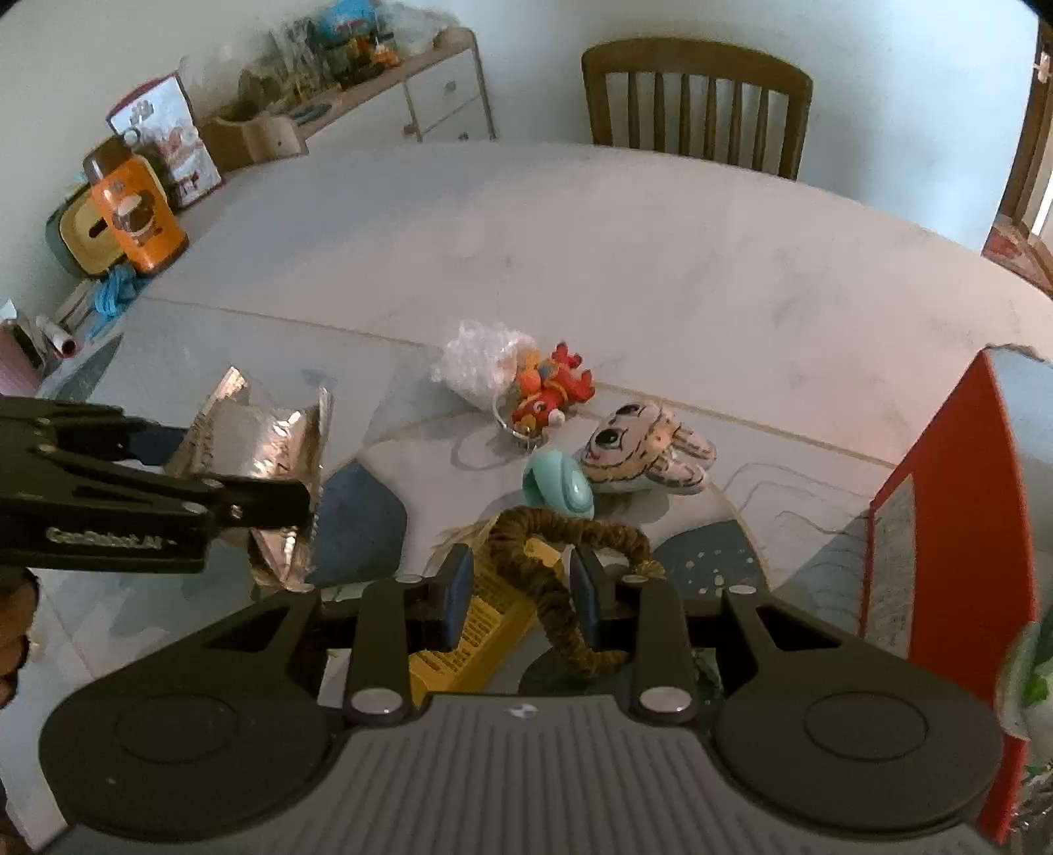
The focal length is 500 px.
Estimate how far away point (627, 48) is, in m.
0.697
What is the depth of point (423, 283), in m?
0.329
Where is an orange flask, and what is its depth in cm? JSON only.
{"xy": [133, 223], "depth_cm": 39.5}
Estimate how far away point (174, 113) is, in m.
0.459
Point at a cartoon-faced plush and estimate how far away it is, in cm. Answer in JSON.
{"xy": [642, 446], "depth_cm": 19.7}
